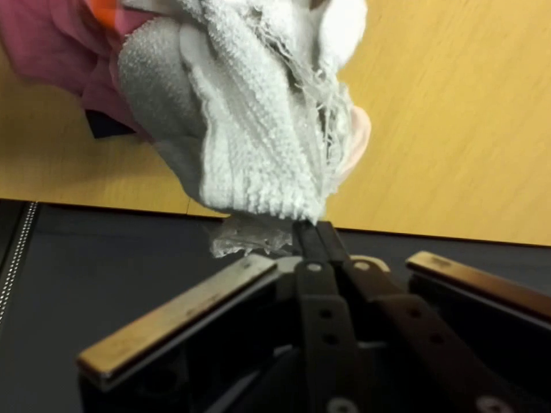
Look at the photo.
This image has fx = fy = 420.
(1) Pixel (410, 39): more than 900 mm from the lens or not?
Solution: no
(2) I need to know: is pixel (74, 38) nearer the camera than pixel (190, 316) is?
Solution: no
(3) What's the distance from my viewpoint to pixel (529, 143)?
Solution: Roughly 623 mm from the viewpoint.
